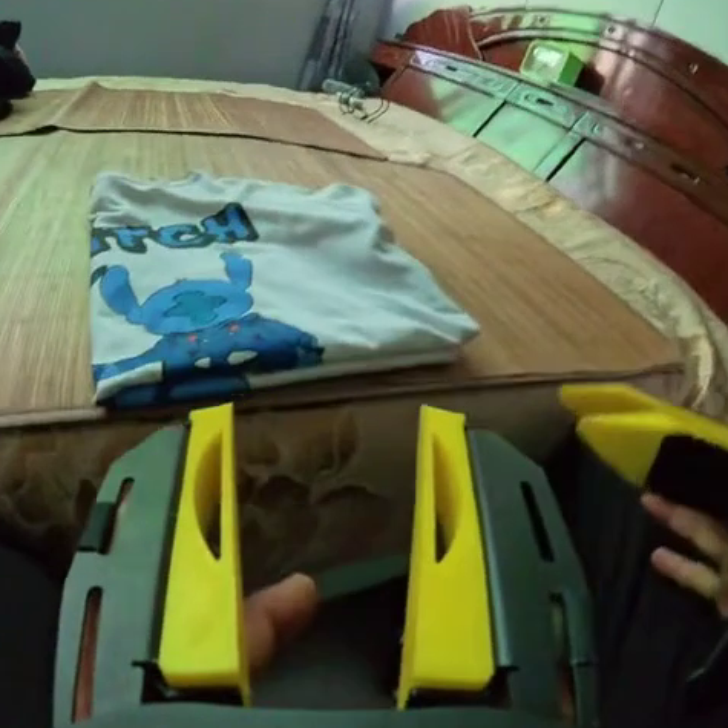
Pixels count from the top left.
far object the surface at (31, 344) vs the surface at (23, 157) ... surface at (23, 157)
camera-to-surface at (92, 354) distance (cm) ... 28
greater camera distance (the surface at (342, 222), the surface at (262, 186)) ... surface at (262, 186)
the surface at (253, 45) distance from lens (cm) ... 214
